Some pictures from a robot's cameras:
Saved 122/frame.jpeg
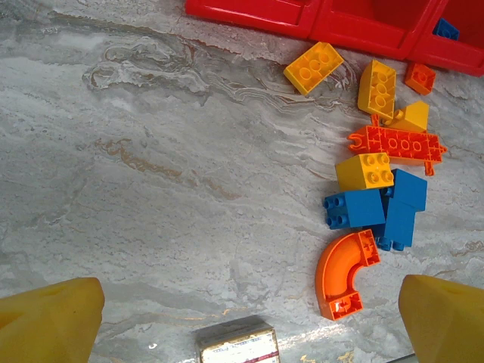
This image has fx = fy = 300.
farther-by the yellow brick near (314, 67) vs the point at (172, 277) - 6.3 cm
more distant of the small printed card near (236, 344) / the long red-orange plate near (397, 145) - the long red-orange plate
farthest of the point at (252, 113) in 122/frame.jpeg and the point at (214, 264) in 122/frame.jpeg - the point at (252, 113) in 122/frame.jpeg
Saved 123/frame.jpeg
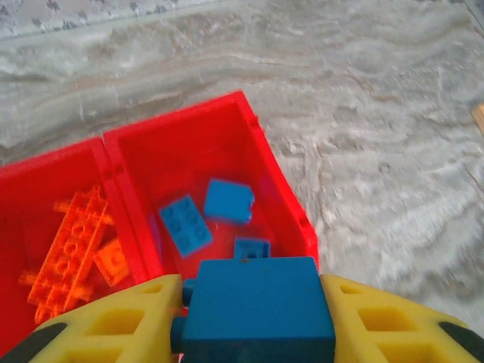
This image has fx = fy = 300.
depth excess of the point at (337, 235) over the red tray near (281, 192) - 7.3 cm
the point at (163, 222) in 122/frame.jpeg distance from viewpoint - 23.8 cm
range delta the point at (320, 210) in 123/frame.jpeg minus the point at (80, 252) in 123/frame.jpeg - 5.2 cm
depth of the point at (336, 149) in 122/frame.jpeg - 30.5 cm
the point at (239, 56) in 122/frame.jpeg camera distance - 29.3 cm
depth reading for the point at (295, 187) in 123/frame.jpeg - 31.4 cm
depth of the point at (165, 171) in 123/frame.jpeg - 29.7 cm
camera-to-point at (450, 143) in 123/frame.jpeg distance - 34.5 cm
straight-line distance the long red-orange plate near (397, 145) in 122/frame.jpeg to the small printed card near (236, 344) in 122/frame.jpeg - 24.3 cm
